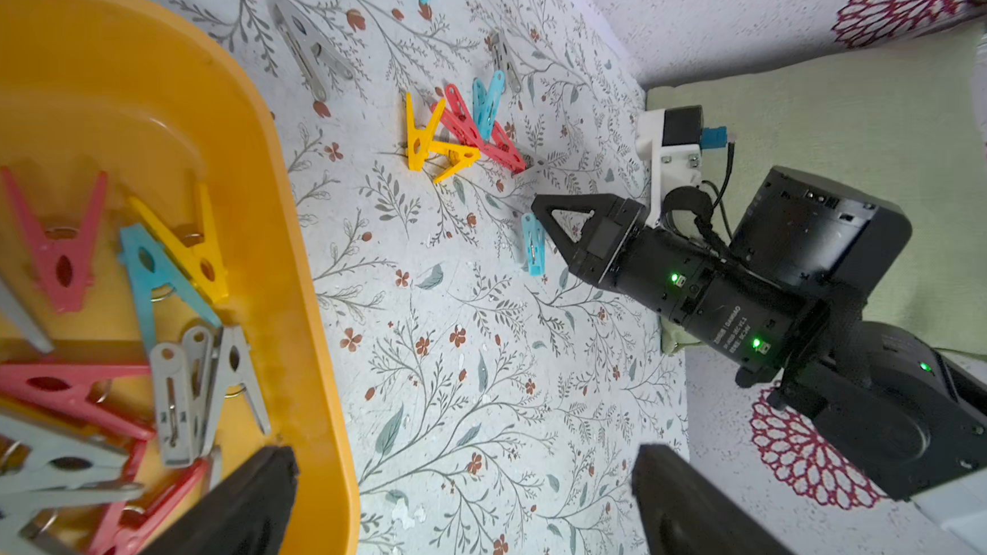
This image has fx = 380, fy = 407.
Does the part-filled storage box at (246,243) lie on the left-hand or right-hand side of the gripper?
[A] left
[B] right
A

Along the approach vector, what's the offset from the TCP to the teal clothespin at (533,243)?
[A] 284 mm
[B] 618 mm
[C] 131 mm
A

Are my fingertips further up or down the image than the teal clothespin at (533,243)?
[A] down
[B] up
A

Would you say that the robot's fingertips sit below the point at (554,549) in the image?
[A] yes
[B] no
B

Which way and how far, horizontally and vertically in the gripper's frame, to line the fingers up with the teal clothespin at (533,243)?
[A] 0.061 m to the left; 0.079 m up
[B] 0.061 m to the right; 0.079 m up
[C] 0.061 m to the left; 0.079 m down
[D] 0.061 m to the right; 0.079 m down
D

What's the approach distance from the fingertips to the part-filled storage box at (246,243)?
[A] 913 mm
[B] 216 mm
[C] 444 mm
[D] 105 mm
D

